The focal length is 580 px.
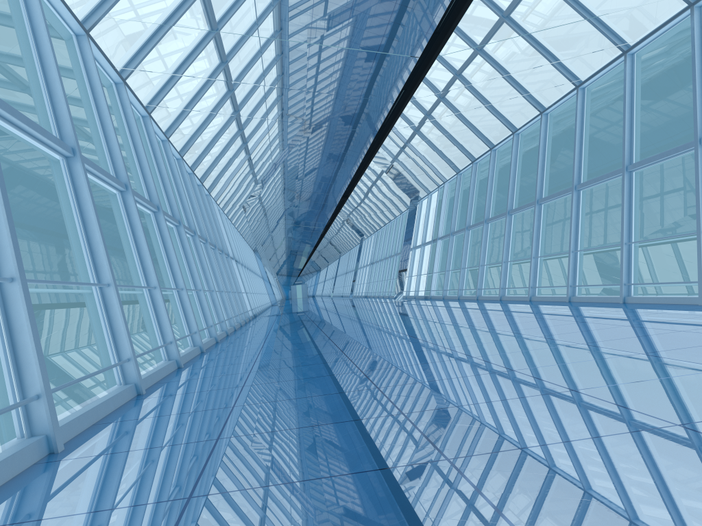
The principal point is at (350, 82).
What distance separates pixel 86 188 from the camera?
557 centimetres

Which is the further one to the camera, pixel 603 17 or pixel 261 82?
pixel 261 82

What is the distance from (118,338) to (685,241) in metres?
39.7

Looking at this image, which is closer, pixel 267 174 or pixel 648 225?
pixel 267 174

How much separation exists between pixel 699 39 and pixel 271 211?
733 inches

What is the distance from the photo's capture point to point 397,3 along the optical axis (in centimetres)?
658

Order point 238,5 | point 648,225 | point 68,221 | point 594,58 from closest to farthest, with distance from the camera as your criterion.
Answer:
point 238,5, point 594,58, point 68,221, point 648,225

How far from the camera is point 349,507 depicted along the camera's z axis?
193cm

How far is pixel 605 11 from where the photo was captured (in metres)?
8.34

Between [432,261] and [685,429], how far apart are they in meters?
39.1

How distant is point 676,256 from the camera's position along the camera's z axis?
117 feet

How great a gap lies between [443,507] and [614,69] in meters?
45.1

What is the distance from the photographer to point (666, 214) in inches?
1450

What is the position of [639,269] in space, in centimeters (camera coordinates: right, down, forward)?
(1701, 1103, 3416)

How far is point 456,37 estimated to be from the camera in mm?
7451

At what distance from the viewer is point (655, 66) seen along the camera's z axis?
43.3 meters

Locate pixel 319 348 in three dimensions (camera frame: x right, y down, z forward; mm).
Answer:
(-412, 3439, 7497)

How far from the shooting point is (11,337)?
3357 millimetres

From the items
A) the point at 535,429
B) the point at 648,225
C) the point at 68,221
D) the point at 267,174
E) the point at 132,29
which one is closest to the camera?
the point at 535,429

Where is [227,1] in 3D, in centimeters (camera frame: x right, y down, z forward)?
(-147, -96, 693)

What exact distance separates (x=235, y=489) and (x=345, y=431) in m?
0.86

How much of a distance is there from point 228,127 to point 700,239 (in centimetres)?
870

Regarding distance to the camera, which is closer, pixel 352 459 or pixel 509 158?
pixel 352 459
